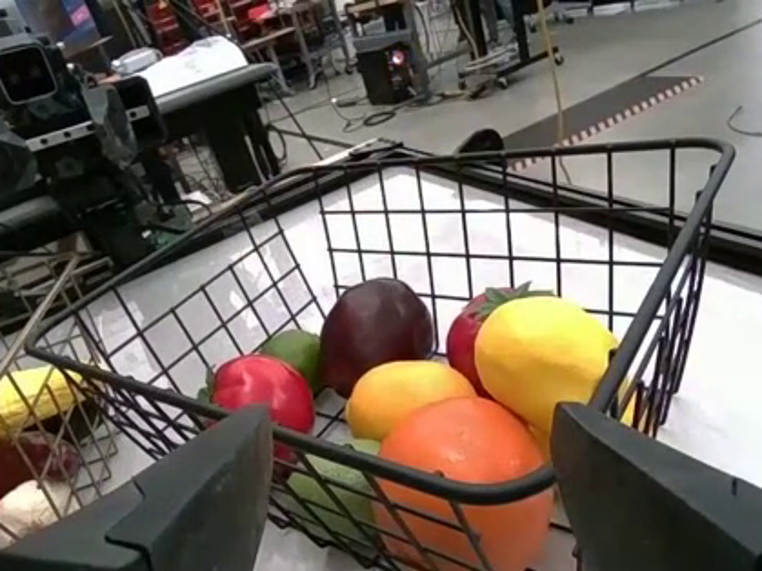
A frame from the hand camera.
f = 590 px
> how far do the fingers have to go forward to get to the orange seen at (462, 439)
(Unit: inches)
The axial distance from the jaws to the orange seen at (462, 439) is 4.1 in.
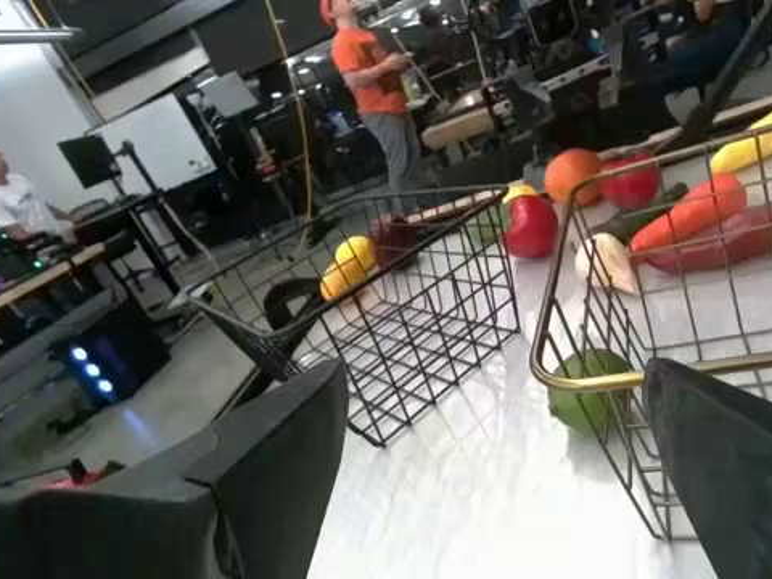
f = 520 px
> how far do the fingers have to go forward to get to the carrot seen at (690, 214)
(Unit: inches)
The axial distance from the jaws to the carrot seen at (690, 214) is 14.8 in.
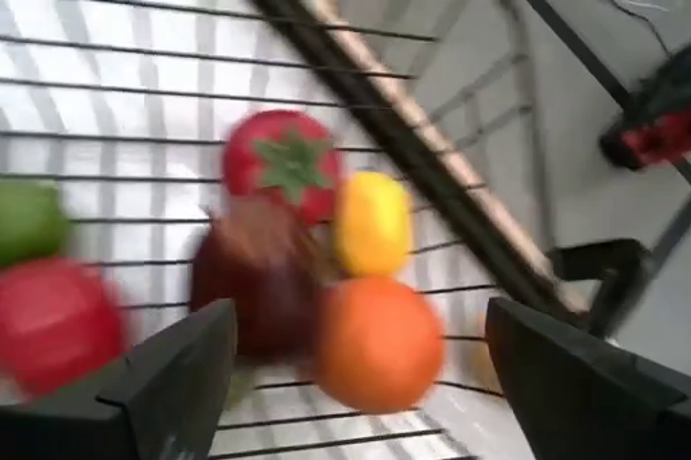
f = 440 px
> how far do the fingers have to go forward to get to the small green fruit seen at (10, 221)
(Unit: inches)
The axial distance from the jaws to the small green fruit seen at (10, 221) is 3.9 in.
